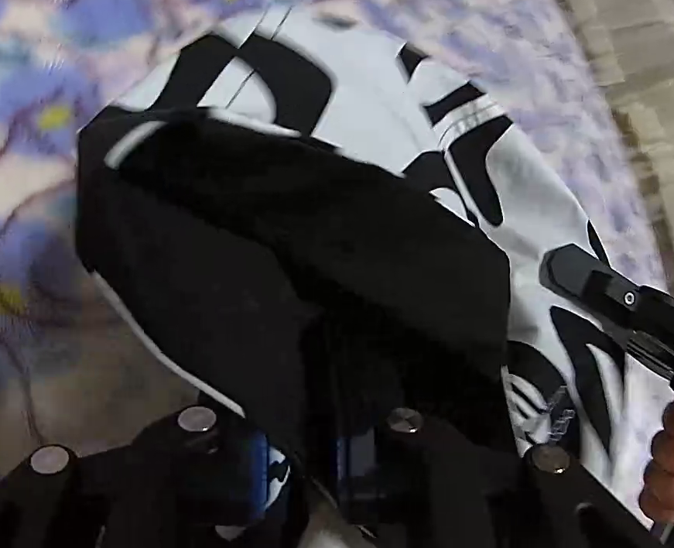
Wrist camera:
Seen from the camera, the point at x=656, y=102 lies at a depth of 0.878 m.
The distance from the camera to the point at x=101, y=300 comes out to 0.146 m.
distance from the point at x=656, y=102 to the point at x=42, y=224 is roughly 1.188 m
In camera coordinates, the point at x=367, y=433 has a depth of 0.089 m.
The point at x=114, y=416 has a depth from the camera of 0.139 m.
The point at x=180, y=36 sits 0.196 m from the camera.
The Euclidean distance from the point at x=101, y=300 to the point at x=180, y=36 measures 0.132 m.
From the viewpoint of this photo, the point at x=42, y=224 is 0.138 m away.
